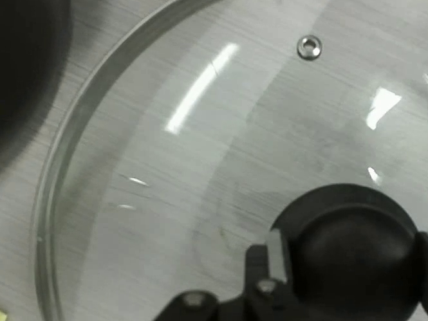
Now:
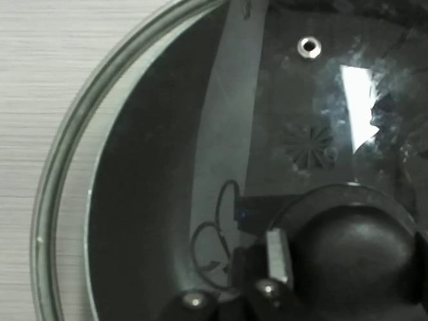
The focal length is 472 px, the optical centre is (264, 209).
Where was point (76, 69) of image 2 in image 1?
out of view
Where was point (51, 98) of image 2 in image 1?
out of view
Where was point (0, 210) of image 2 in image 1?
out of view
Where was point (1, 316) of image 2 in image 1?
out of view
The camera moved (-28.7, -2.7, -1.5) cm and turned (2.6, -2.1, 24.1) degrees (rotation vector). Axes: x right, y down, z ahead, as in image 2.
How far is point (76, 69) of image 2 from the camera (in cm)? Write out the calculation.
Same point in image 1: out of view, so can't triangulate
Depth ≈ 31.9 cm
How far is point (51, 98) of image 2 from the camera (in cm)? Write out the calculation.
Same point in image 1: out of view, so can't triangulate
Depth ≈ 32.1 cm
